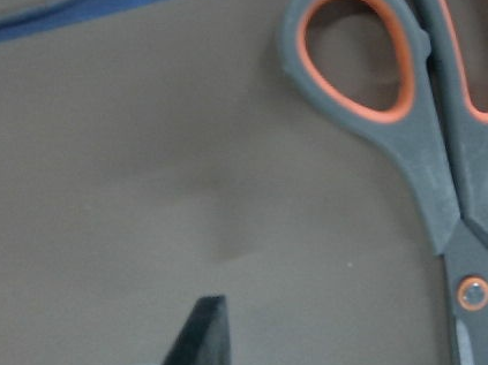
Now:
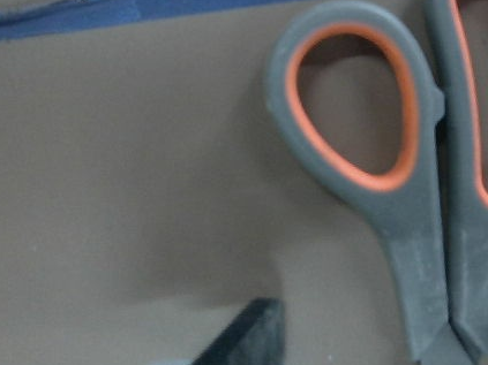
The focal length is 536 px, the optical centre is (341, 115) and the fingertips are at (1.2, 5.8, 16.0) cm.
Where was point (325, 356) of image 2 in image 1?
[346, 263]
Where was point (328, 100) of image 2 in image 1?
[332, 56]
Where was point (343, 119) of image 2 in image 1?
[346, 68]
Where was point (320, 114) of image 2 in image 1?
[327, 68]
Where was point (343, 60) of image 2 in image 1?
[339, 20]
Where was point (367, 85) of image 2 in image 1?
[362, 37]
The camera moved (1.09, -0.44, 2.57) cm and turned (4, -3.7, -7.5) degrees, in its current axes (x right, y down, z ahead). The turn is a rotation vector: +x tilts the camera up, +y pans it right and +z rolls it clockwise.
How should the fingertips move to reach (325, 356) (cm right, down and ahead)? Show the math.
Match in image 1: (346, 263)
Lens distortion: small
With the camera's turn undone = (346, 263) rotated by (-4, 3.7, 7.5) degrees = (359, 306)
Shift in y = 306 - 356 = -50 px
Pixels from centre = 306 - 115 = 191 px
Depth = (focal length * move down - pixels from centre * move ahead) / shift = (536 * (-0.44) - 191 * 2.57) / (-50) = (-235.84 - 490.87) / (-50) = -726.71 / (-50) = 14.5 cm
Right of the camera = (x - centre x) * depth / focal length = (325 - 341) * 14.5 / 536 = -0.4 cm
Down from the camera = (y - centre y) * depth / focal length = (356 - 115) * 14.5 / 536 = 6.5 cm
From the fingertips = (right, down, depth) - fingertips = (-0.4, 6.5, 14.5) - (1.2, 5.8, 16.0) = (-1.6, 0.7, -1.5) cm
Between the fingers? yes
